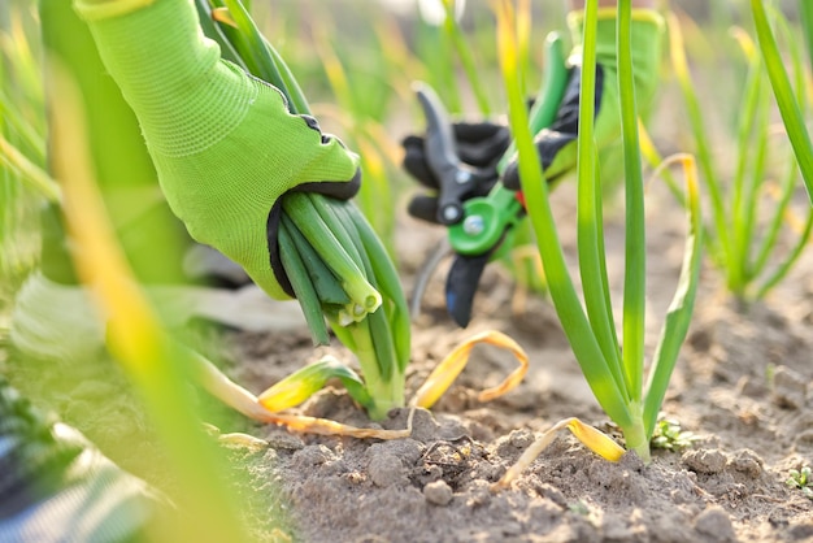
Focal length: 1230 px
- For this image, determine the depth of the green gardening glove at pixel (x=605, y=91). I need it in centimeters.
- The z-distance from the camera to the green gardening glove at pixel (x=605, y=91) is 71 cm.
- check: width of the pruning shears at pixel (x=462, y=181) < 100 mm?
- yes
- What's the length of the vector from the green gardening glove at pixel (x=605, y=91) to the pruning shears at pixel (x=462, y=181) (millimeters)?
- In the real scene, the green gardening glove at pixel (x=605, y=91) and the pruning shears at pixel (x=462, y=181) are separated by 102 mm, point to point.
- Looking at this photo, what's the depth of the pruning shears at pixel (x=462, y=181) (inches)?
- Seen from the camera, the pruning shears at pixel (x=462, y=181) lies at a depth of 30 in.
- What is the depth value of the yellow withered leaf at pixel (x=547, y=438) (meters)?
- The depth of the yellow withered leaf at pixel (x=547, y=438) is 0.59 m.
